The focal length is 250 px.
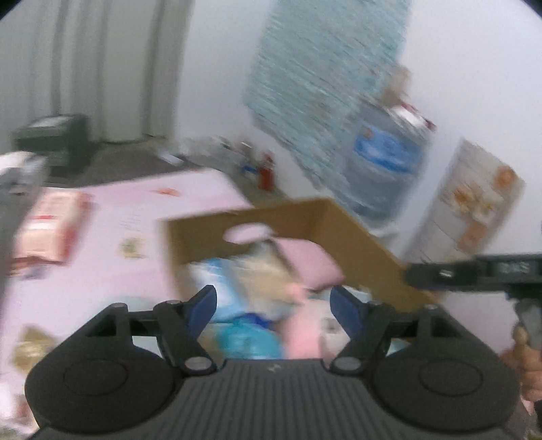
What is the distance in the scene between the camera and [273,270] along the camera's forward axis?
0.389 m

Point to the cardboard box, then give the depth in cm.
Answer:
(359, 237), 39.4 cm

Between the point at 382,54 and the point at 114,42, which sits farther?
the point at 114,42

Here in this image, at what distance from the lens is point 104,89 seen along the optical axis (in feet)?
5.072

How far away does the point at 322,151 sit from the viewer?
1235 millimetres

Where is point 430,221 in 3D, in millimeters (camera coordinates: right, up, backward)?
(448, 27, -634)

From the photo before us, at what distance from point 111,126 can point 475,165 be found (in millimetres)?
2453

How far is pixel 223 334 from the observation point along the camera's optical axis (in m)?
0.272

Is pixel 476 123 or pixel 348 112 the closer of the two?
pixel 476 123

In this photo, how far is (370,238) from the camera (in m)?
0.376

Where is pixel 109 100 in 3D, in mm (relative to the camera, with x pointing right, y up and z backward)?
(-1412, 1122, -1624)

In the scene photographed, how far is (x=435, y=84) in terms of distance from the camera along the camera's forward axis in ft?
2.110

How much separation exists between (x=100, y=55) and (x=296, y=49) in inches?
63.48

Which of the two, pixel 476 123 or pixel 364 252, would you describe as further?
pixel 476 123

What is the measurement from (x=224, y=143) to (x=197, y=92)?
49.5cm

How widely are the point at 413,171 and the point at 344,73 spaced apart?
0.617 m

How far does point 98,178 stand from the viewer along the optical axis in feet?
4.741

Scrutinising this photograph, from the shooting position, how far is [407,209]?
34.24 inches
